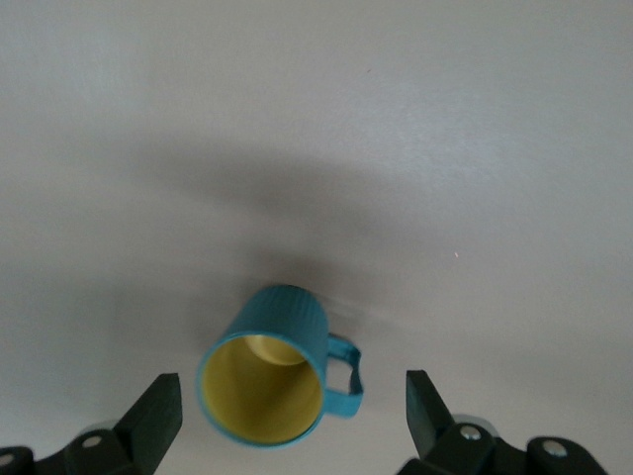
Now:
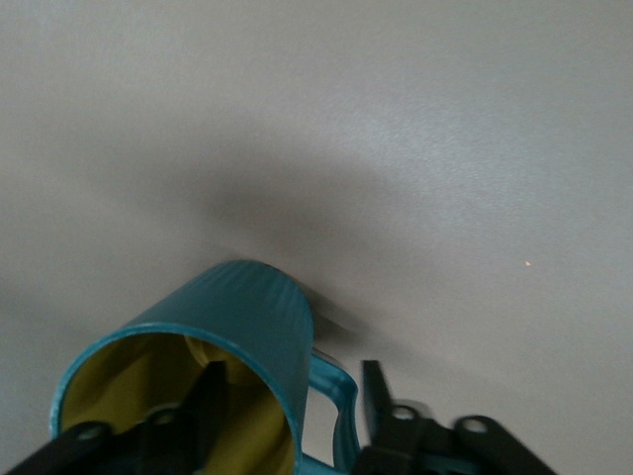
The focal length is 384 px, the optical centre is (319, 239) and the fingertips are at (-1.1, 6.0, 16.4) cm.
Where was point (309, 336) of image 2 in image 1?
[325, 325]
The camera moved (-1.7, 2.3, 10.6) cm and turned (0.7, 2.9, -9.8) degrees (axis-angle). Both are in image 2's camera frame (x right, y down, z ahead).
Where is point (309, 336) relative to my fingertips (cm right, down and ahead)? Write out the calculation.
In image 1: (325, 325)
Lens distortion: small
Without the rotation = (325, 325) rotated by (-0.7, -2.9, 9.8) degrees = (290, 328)
Shift in x = 290 − 309 = -19 px
Pixels from centre = 290 − 319 = -29 px
Depth = (focal length × move right − pixels from centre × move ahead) / shift = (384 × (-1.7) − (-29) × 10.6) / (-19) = (-652.8 − (-307.4)) / (-19) = -345.4 / (-19) = 18.2 cm
Right of the camera = (x − centre x) × depth / focal length = (309 − 319) × 18.2 / 384 = -0.5 cm
Down from the camera = (y − centre y) × depth / focal length = (336 − 239) × 18.2 / 384 = 4.6 cm
Offset = (right, down, depth) − fingertips = (-0.5, 4.6, 18.2) − (-1.1, 6.0, 16.4) = (0.6, -1.4, 1.8) cm
Would the fingertips close on that exact spot? no
